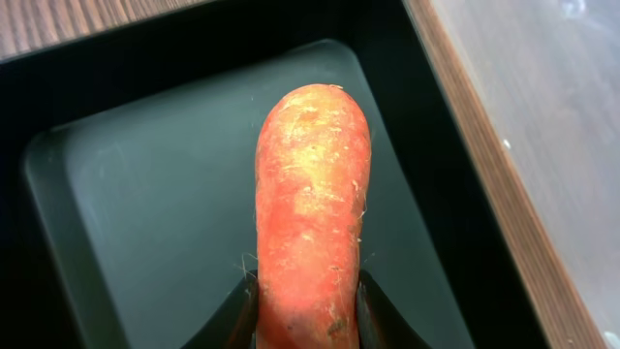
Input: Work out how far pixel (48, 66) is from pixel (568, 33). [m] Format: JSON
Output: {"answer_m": 0.264}
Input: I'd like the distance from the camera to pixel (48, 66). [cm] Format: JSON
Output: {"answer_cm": 11.9}
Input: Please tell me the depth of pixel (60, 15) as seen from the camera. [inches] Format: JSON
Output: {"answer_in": 6.0}
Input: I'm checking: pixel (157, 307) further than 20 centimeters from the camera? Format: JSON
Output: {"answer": false}
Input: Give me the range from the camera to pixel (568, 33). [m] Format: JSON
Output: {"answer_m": 0.184}
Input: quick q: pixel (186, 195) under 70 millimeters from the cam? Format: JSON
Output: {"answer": false}
